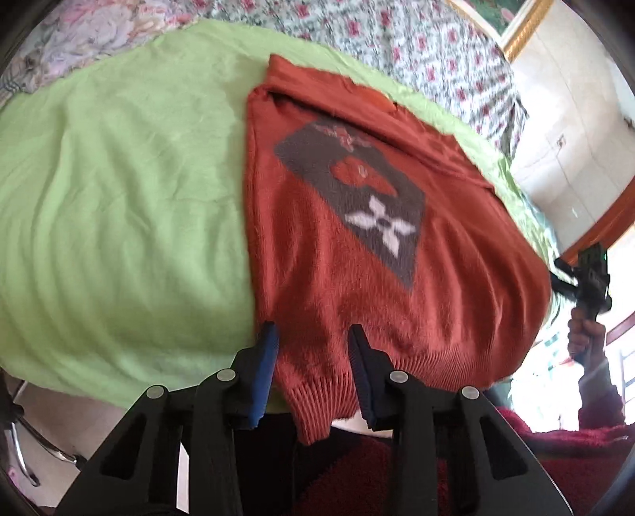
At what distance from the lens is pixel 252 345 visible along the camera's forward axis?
0.12 meters

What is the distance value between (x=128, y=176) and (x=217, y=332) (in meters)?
0.12

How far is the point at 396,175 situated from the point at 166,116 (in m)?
0.25

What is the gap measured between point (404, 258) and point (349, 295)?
64mm

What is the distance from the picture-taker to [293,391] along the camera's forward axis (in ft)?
0.36

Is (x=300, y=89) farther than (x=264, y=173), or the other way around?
(x=300, y=89)

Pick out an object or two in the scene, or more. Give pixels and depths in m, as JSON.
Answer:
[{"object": "small rust-red knit sweater", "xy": [357, 246], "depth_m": 0.164}, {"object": "light green sheet", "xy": [119, 199], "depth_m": 0.109}]

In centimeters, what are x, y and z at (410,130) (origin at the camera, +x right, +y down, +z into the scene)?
(18.6, -26.1, 39.3)

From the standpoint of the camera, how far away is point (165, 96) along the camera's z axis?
0.18 meters

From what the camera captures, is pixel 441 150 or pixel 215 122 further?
pixel 441 150

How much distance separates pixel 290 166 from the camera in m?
0.18

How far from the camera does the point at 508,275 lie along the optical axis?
0.788 ft

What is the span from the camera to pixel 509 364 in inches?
7.91

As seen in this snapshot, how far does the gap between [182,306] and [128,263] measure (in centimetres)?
3.9

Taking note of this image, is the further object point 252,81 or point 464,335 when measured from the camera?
point 252,81

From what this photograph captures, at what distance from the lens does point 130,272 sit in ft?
0.33

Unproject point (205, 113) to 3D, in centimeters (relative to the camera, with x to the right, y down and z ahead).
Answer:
(-10.6, -14.7, 18.6)

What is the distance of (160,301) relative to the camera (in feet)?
0.34
